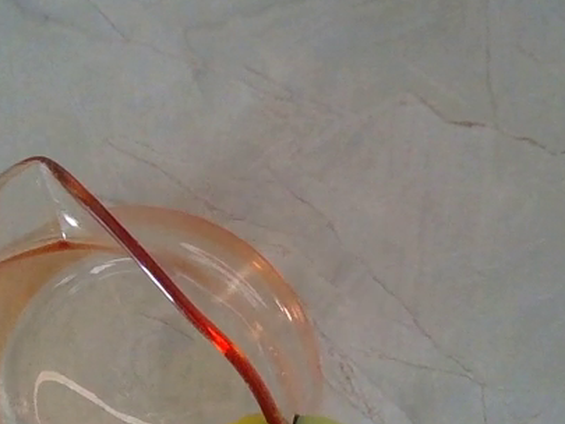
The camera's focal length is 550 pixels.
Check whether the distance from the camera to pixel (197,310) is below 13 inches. Yes.
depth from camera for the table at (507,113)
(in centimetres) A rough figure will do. 19 centimetres.
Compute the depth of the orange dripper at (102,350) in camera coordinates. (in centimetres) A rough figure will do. 17 centimetres.
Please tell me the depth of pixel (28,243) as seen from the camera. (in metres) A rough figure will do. 0.17 metres.
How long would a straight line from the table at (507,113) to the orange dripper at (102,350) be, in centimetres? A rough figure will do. 15 centimetres.
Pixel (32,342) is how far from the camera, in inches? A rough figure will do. 7 inches.
